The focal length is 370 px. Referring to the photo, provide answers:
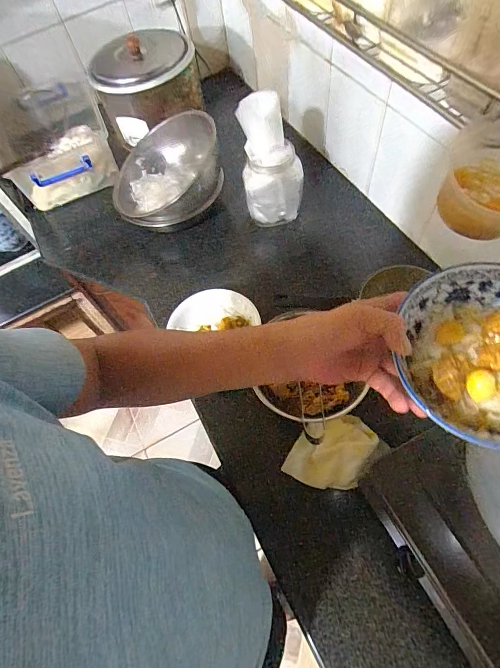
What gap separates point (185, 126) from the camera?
92.6 cm

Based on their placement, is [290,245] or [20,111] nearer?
[290,245]

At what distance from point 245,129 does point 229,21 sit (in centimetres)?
52.8

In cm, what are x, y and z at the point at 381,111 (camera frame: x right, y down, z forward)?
(27.9, -47.0, 80.1)

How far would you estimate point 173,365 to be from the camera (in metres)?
0.409

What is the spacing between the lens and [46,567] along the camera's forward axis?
0.616 ft

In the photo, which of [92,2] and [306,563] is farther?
[92,2]

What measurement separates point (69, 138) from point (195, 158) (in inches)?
18.25

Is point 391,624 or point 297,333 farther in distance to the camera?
point 391,624

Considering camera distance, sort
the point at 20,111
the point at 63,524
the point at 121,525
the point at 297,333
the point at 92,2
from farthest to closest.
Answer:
the point at 20,111, the point at 92,2, the point at 297,333, the point at 121,525, the point at 63,524

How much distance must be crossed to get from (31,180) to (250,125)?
0.621m

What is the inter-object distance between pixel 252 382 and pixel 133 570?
206 mm

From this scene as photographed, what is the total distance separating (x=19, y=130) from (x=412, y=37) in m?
1.290

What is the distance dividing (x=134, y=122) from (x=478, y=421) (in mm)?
1072

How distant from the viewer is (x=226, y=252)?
0.989 m

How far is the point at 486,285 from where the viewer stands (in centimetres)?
37.4

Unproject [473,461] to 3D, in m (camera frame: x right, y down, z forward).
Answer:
(0.318, 0.180, 0.532)

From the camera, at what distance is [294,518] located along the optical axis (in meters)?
0.669

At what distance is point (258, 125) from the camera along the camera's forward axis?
2.616ft

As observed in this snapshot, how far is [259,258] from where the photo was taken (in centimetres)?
98.7

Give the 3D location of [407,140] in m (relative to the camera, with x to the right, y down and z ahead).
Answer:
(0.337, -0.414, 0.806)

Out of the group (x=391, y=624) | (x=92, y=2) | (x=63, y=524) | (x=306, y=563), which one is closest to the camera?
(x=63, y=524)

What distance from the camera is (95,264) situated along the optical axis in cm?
101.5
